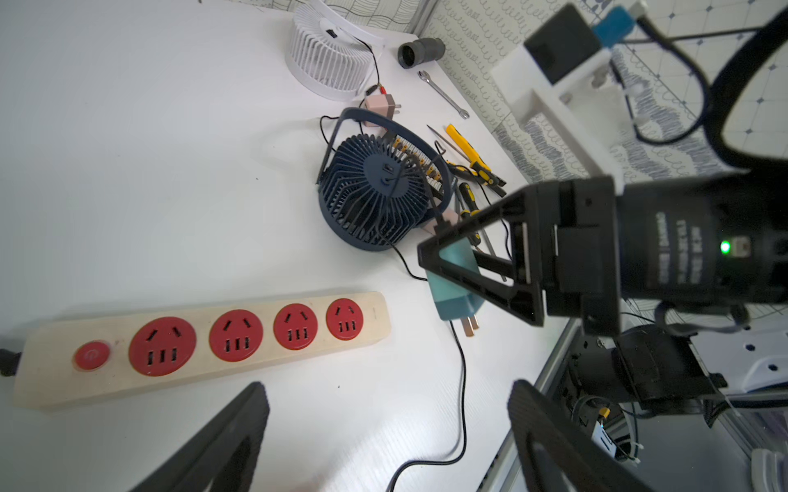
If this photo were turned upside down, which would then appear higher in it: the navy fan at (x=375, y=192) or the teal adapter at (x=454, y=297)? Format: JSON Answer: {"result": "the teal adapter"}
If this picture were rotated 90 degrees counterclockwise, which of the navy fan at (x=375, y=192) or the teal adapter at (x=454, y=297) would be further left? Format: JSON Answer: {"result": "the navy fan"}
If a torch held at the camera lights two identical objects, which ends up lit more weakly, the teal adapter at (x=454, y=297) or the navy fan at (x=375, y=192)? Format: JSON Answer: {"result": "the navy fan"}
